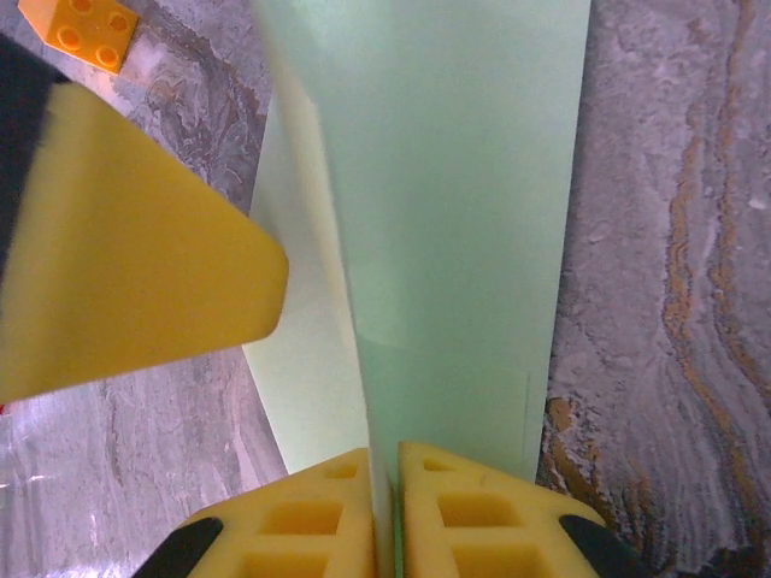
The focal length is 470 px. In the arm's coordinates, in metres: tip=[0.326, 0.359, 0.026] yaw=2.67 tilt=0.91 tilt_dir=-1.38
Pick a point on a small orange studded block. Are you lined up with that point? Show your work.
Small orange studded block: at (82, 30)
Spot straight below the gripper: (405, 464)
Offset right in the picture: about -0.163 m
Offset up in the picture: about 0.184 m
Picture right, in the arm's axes = (cos(yaw), sin(yaw)) = (cos(2.67), sin(2.67)) = (-0.891, 0.454)
Picture up, in the arm's axes = (-sin(yaw), cos(yaw)) = (-0.454, -0.891)
Move = offset right * picture right + offset up * picture up = -0.163 * (-0.891, 0.454) + 0.184 * (-0.454, -0.891) = (0.062, -0.238) m
New position = tip + move = (0.326, 0.359) + (0.062, -0.238) = (0.388, 0.121) m
Length of the move = sqrt(0.062^2 + (-0.238)^2) = 0.246 m
Lined up (within 0.02 m)? 0.246 >= 0.02, so no
